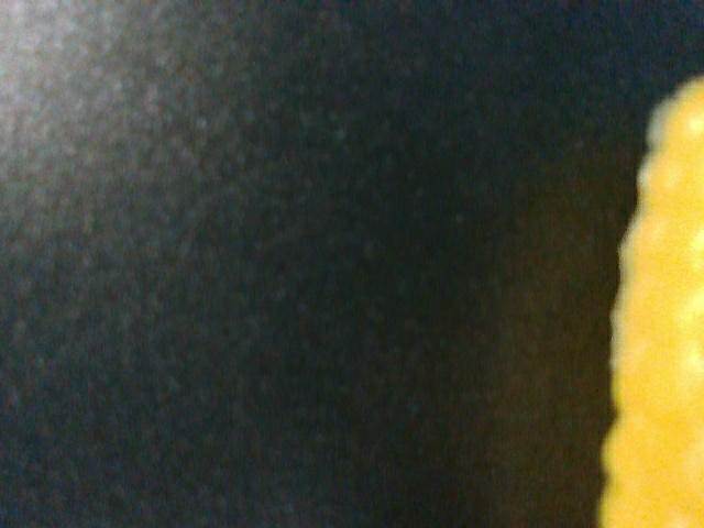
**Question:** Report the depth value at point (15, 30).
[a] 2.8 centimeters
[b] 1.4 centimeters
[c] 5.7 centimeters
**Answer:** c

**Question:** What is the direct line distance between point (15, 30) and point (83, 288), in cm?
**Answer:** 2.2 centimeters

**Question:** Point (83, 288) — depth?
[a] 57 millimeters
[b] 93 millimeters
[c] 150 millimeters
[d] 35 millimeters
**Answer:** a

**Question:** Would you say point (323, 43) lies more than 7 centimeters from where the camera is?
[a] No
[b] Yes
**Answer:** a

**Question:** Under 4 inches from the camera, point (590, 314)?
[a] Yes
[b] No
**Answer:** a

